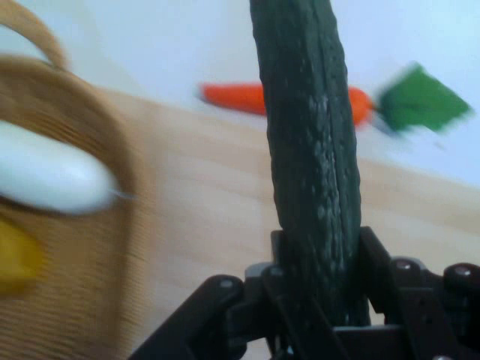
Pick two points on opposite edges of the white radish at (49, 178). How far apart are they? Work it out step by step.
Real size ≈ 5.8 cm
Opposite edges: (39, 208), (63, 143)
Apparent size = √((63 - 39)² + (208 - 143)²) = 69 px
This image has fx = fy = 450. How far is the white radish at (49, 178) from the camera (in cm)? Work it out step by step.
Distance from the camera = focal length × real size / apparent size = 450 × 5.8 / 69 = 37.8 cm
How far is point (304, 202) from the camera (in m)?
0.150
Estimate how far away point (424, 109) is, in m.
0.486
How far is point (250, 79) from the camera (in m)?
0.491
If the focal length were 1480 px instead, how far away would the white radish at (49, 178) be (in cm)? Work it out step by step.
Distance from the camera = focal length × real size / apparent size = 1480 × 5.8 / 69 = 124.4 cm
